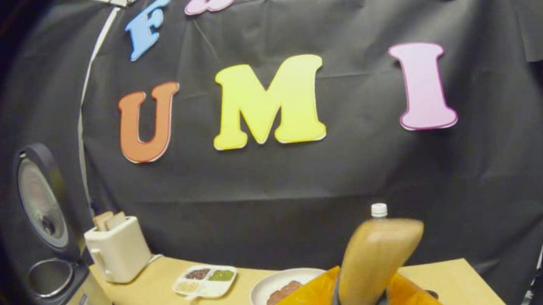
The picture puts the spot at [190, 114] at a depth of 80.9 centimeters.
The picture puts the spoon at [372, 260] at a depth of 8.2 centimeters.
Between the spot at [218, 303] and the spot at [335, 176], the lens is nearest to the spot at [218, 303].
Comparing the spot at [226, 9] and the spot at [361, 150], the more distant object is the spot at [226, 9].
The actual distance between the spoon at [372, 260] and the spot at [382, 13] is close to 83.1 centimeters.
